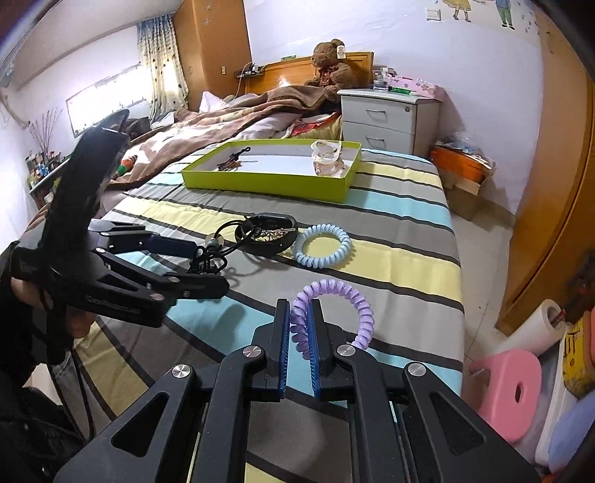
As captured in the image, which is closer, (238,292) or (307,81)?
(238,292)

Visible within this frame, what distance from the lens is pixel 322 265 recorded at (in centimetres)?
19.3

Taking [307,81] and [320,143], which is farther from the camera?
[307,81]

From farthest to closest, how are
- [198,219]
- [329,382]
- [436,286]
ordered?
[198,219], [436,286], [329,382]

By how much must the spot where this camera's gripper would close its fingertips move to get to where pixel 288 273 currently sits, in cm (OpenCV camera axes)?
(-0.8, -1.6, 6.8)

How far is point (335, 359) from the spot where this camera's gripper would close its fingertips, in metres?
0.057

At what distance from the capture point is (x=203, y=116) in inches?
55.16

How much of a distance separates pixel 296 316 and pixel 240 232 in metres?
0.126

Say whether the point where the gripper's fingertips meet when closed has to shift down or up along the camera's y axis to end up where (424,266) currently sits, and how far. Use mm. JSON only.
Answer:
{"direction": "up", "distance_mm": 21}

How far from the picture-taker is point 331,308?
0.546 ft

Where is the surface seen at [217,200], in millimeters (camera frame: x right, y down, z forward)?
(-112, -71, 311)

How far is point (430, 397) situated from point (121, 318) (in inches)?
5.72

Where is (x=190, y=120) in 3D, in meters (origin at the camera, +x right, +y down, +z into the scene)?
(-0.814, -1.000, 1.431)

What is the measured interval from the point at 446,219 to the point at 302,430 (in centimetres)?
25.8

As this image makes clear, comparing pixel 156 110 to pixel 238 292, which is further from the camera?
pixel 156 110

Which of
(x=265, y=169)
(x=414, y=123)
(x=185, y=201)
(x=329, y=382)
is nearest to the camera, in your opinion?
(x=329, y=382)

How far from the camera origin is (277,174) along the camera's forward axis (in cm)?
27.4

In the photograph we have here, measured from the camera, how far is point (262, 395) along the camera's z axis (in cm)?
6.3

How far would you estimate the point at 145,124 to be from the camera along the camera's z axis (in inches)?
75.19

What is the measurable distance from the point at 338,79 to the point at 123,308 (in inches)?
51.99

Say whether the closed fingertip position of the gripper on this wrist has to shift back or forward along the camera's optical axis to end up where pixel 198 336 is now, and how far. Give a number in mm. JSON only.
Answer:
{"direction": "forward", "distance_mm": 28}

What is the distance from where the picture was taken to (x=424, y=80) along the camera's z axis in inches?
35.13

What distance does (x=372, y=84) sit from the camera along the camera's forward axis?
100.9 cm

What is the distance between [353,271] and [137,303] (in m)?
0.163

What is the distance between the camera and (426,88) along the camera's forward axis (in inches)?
31.85

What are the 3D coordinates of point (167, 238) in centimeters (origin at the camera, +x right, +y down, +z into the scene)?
(-12.5, -1.1, 19.8)

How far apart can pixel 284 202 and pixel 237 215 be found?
0.199 ft
